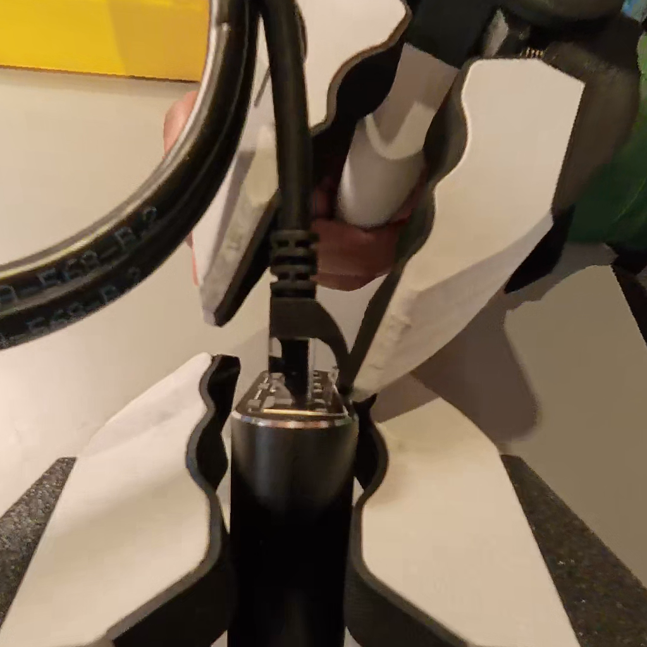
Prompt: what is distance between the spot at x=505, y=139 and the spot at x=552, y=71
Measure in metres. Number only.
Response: 0.027

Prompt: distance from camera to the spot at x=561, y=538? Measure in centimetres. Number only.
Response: 7.5

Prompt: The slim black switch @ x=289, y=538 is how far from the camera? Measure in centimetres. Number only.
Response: 7.7

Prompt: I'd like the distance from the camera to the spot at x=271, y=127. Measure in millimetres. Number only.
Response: 100

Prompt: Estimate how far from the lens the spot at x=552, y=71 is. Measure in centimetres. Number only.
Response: 13.2

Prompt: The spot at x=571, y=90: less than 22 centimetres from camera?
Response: Yes

